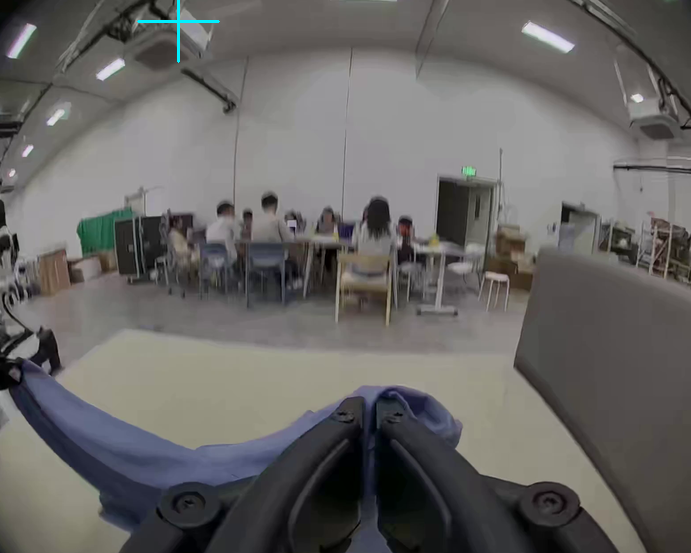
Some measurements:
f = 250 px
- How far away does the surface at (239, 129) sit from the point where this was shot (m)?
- ~5.19 meters
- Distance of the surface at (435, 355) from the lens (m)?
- ~0.97 meters
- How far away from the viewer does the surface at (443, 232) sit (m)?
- ~6.13 meters
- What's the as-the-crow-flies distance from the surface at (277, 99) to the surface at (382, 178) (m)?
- ~3.24 meters
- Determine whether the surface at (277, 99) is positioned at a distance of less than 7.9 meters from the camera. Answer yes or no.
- yes
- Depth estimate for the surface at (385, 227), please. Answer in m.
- ~2.38 meters
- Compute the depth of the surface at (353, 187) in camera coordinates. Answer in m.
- ~5.38 meters
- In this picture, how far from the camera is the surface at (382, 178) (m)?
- ~5.30 meters
